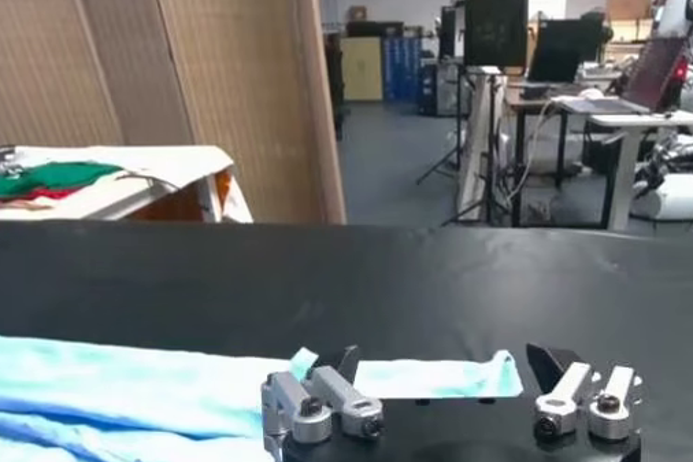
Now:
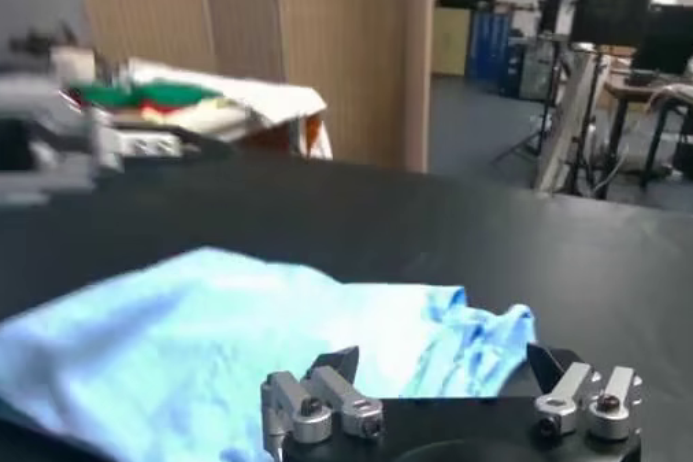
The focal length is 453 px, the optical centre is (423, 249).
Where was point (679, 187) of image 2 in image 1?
[590, 181]
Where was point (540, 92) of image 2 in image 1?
[453, 109]
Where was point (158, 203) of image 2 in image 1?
[53, 296]
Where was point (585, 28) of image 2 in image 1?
[475, 53]
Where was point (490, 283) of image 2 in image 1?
[359, 324]
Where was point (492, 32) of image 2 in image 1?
[404, 55]
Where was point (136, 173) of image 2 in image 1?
[29, 267]
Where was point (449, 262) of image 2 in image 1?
[326, 311]
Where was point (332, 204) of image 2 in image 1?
[224, 271]
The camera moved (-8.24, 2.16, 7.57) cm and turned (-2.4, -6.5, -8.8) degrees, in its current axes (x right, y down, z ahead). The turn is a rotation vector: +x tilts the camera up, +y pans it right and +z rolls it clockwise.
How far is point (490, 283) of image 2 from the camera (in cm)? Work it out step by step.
Match in image 1: (359, 324)
Lens distortion: small
Corrected for the turn = (359, 324) rotated by (2.4, 6.5, 8.8) degrees = (402, 297)
Shift in x = 402 - 490 = -88 px
Pixels from centre = 402 - 423 = -21 px
Depth = (focal length * move right - pixels from centre * move ahead) / shift = (453 * (-8.24) - (-21) * 7.57) / (-88) = (-3732.72 - (-158.97)) / (-88) = -3573.75 / (-88) = 40.6 cm
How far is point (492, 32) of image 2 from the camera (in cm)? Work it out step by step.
Match in image 1: (404, 55)
Lens distortion: small
Corrected for the turn = (404, 55) rotated by (2.4, 6.5, 8.8) degrees = (488, 34)
Shift in x = 488 - 492 = -4 px, too small to triangulate
Depth by eye: about 608.7 cm
